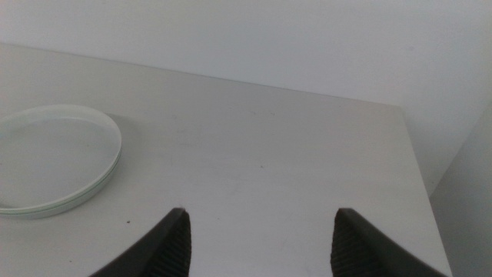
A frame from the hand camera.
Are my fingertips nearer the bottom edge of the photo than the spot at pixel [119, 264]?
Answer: No.
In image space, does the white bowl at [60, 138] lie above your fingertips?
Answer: Yes.
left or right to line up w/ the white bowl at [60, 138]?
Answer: Left.
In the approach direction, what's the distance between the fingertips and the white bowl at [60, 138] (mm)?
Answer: 338 mm.
